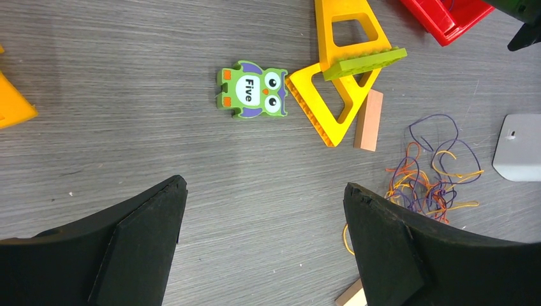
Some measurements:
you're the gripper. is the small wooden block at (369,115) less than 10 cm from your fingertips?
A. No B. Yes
A
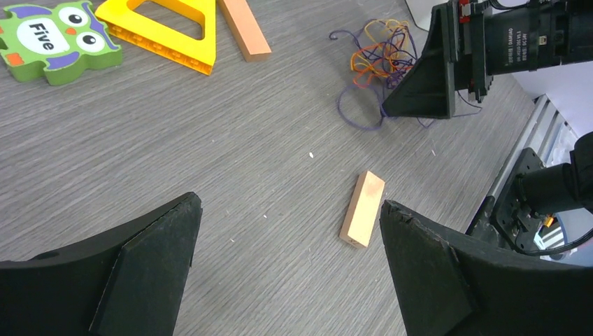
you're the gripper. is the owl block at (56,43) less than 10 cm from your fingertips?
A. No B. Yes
A
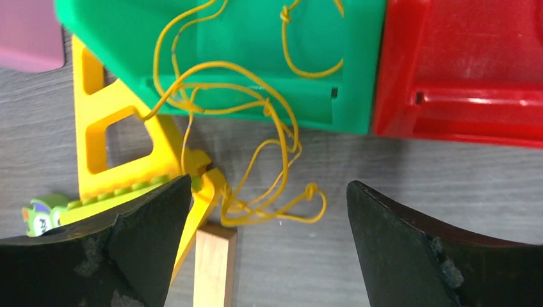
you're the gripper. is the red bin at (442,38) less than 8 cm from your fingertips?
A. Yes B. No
B
